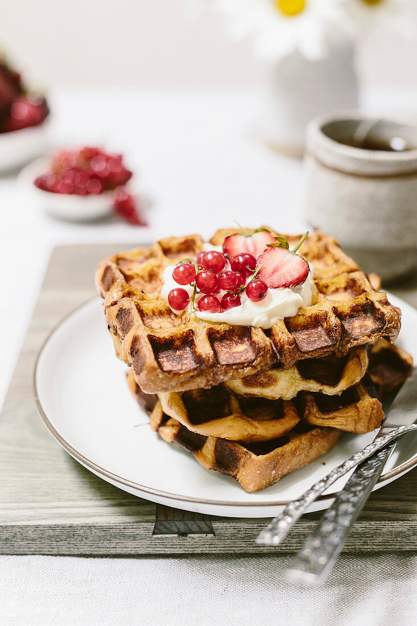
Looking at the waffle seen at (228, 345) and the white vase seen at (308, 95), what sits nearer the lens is the waffle.
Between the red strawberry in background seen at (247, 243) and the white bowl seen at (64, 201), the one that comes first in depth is the red strawberry in background.
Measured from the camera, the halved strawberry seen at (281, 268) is 40.2 centimeters away.
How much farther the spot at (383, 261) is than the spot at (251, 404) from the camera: 11.6 centimeters.
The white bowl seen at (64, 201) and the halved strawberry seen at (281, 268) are 30.8 centimeters apart.
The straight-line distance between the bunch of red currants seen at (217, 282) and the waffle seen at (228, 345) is 3.1 centimeters.
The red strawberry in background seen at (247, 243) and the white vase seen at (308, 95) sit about 31.6 centimeters from each other.
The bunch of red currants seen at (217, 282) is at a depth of 39.2 centimeters.
